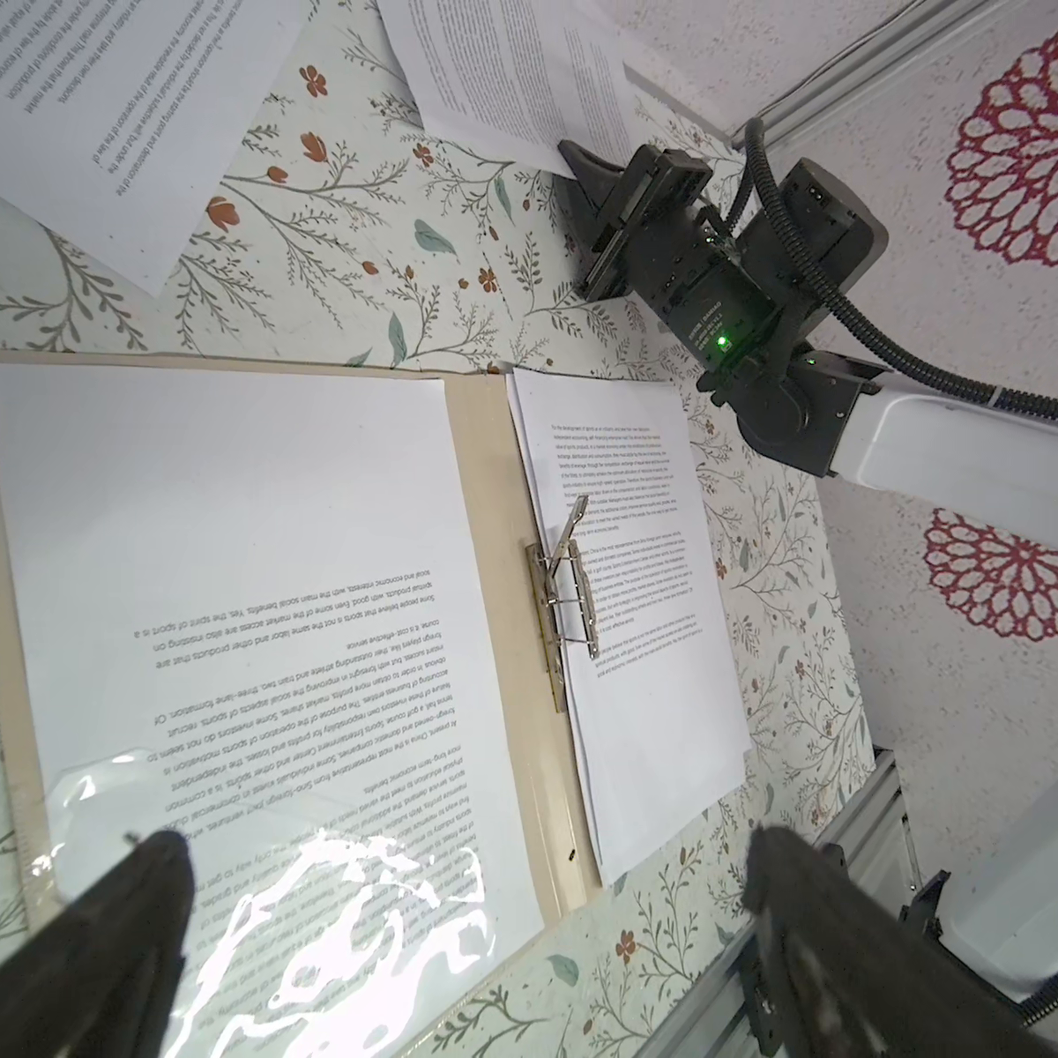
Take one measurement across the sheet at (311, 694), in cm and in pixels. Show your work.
Real span ~ 21.0 cm
Opposite edges: (34, 726), (495, 673)
Span in the image = sqrt((495 - 34)**2 + (726 - 673)**2) = 464 px
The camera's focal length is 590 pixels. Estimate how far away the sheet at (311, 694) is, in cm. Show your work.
Depth = focal length * real span / span in the image = 590 * 21.0 / 464 = 26.7 cm
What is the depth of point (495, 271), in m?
0.402
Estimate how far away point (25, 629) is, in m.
0.211
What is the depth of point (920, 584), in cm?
68.8
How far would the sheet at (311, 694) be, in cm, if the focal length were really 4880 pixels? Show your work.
Depth = focal length * real span / span in the image = 4880 * 21.0 / 464 = 220.9 cm
